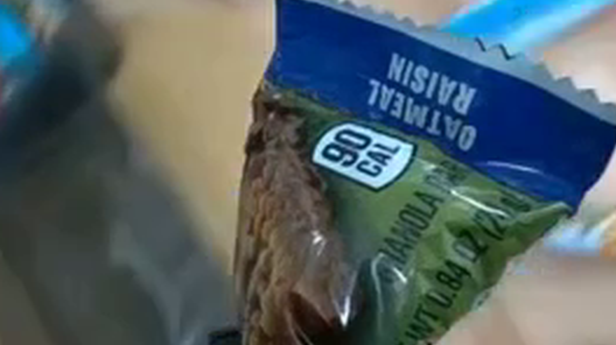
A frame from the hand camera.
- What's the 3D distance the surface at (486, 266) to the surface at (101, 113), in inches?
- roughly 17.2 in
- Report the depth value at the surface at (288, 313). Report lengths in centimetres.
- roughly 8.3 cm
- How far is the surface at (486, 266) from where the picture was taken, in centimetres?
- roughly 7.9 cm
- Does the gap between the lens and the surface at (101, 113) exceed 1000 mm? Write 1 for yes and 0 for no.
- 0
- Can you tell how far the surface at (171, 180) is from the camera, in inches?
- roughly 18.4 in
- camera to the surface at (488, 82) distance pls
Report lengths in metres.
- roughly 0.083 m
